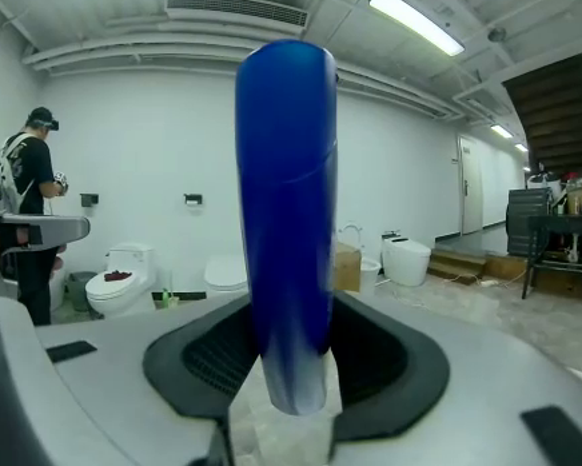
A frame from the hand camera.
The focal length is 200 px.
Prompt: At what distance from the camera does the surface at <148, 179> appear in feet?
Response: 5.7 feet

Prompt: At what distance from the camera does the surface at <154, 122> appear in feet?
Response: 5.4 feet

Prompt: Check which of the surface at <465, 219> and the blue bottle located at <286, 227> is farther from the camera.
Response: The surface at <465, 219>

Prompt: Judging from the image, how far is the blue bottle located at <286, 227> from the surface at <430, 195> in feet?
Response: 12.2 feet

Prompt: How do the surface at <430, 195> and the surface at <347, 191> compare, which is closer to the camera?
Response: The surface at <347, 191>

Prompt: depth check: the surface at <438, 150> beyond the surface at <343, 162>? Return a boolean.
Response: True

